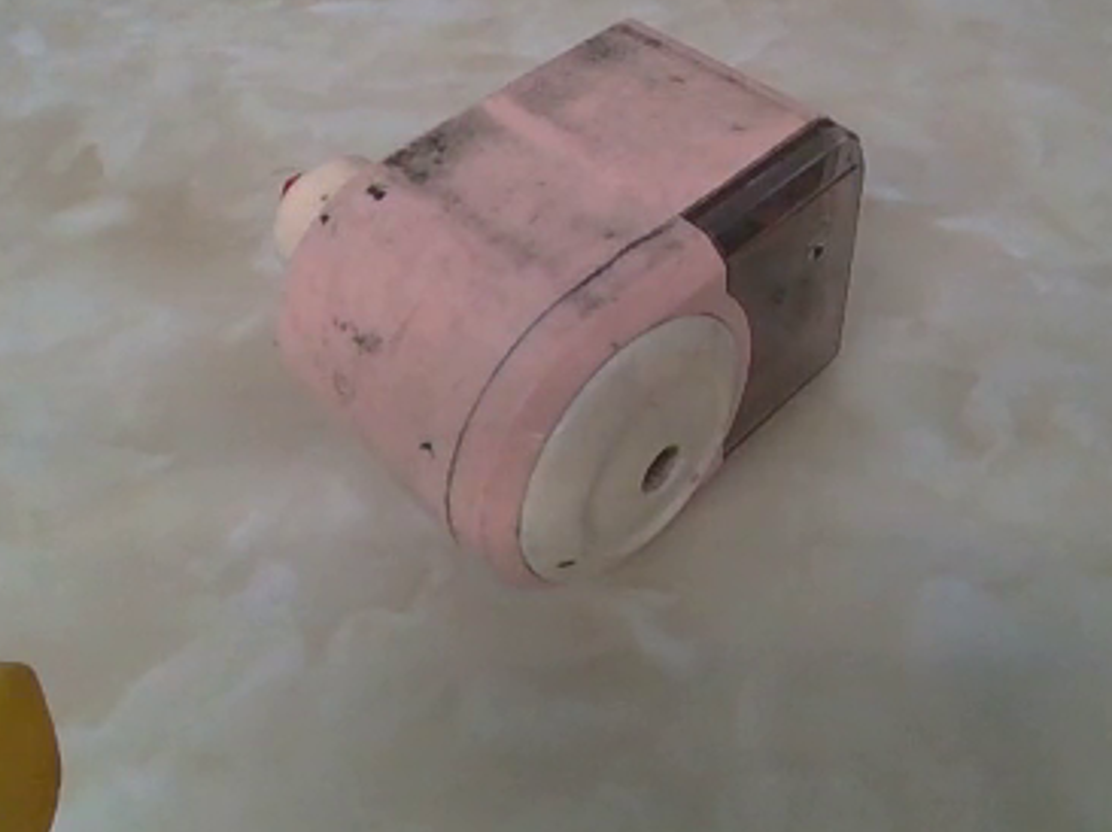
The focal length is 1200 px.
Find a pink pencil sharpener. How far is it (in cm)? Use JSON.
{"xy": [554, 308], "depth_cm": 16.9}
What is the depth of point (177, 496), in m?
0.213
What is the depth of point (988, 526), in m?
0.207
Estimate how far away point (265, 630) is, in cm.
19.5
